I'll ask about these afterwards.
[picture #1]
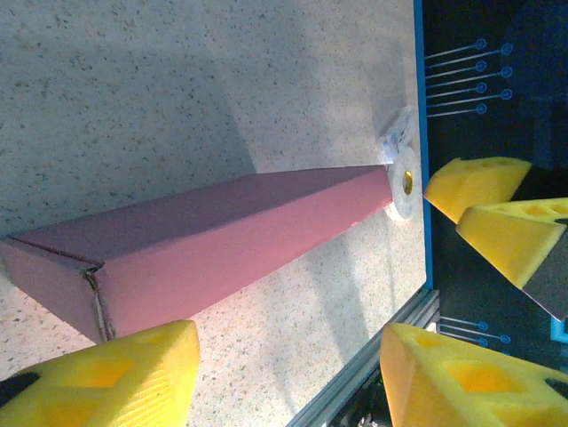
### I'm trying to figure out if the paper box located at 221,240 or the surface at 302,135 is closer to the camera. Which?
The paper box located at 221,240

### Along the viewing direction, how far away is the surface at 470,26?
61.0 centimetres

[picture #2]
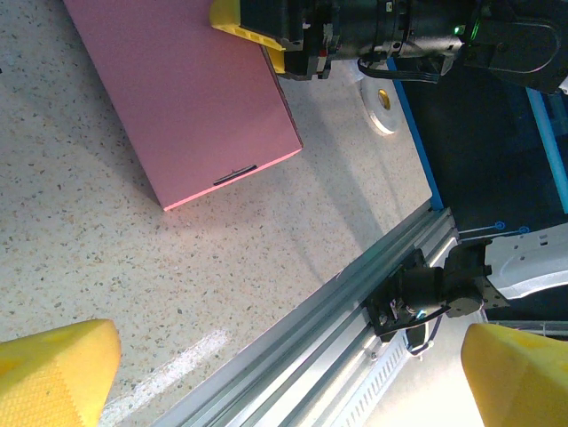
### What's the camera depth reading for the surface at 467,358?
9.0 centimetres

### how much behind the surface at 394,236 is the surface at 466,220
17.4 centimetres

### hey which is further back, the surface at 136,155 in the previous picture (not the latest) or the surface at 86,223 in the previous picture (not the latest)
The surface at 136,155 in the previous picture (not the latest)

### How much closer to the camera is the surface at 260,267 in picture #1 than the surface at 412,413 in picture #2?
35.4 centimetres

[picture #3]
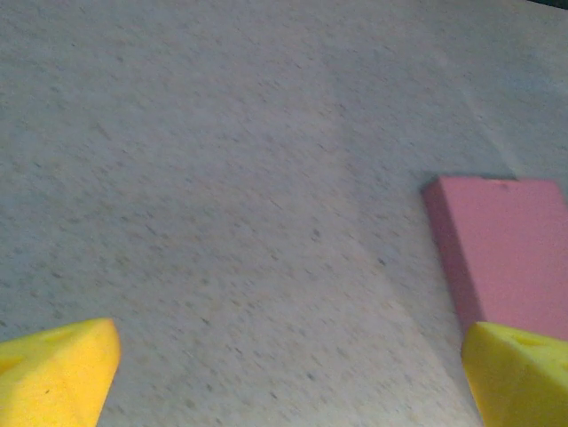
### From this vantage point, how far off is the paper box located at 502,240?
28.3 centimetres

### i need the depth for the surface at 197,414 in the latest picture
20.9 centimetres

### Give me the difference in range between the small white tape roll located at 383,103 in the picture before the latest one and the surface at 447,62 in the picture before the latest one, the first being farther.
38.3 centimetres

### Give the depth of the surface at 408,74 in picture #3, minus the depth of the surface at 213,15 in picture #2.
12.8 centimetres

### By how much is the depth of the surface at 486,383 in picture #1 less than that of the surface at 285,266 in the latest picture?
19.3 centimetres

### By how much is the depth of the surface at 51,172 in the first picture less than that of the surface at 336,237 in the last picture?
8.0 centimetres

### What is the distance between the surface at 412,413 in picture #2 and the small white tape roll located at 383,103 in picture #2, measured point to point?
52.1 centimetres

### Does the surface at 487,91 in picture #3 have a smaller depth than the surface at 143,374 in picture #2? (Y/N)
N

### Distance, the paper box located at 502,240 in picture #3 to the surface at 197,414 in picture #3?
26.4 centimetres

